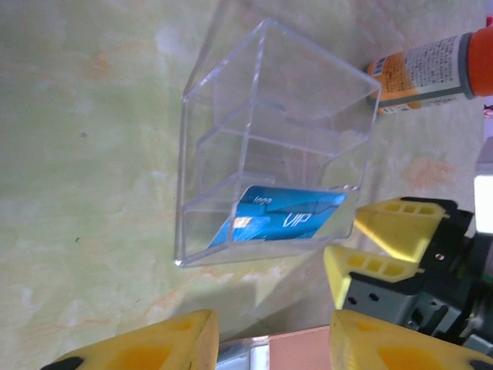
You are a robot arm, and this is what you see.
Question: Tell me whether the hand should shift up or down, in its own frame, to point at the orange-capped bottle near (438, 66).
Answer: The gripper should go up.

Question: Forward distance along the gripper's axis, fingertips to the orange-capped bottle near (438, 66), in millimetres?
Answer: It's 217 mm.

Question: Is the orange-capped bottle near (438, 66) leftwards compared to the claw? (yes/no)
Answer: No.

